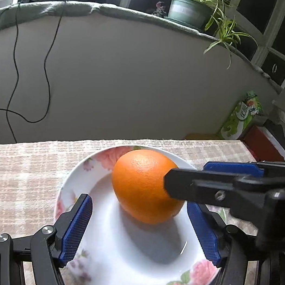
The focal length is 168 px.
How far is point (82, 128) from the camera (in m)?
0.556
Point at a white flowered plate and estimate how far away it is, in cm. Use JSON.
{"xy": [132, 274], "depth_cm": 12.2}
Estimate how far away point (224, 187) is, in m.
0.072
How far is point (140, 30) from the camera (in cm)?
36.5
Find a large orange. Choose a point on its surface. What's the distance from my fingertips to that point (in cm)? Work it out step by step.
Where the fingertips would meet: at (139, 196), depth ≈ 13.1 cm
Large orange: at (143, 187), depth ≈ 13.3 cm
Forward = object depth - fingertip depth = 13.3 - 13.1 = 0.2 cm
Right of the fingertips ≈ 0.3 cm
Down from the fingertips ≈ -0.7 cm
Total distance = √(forward² + right² + down²) = √(0.2² + 0.3² + (-0.7)²) = 0.8 cm
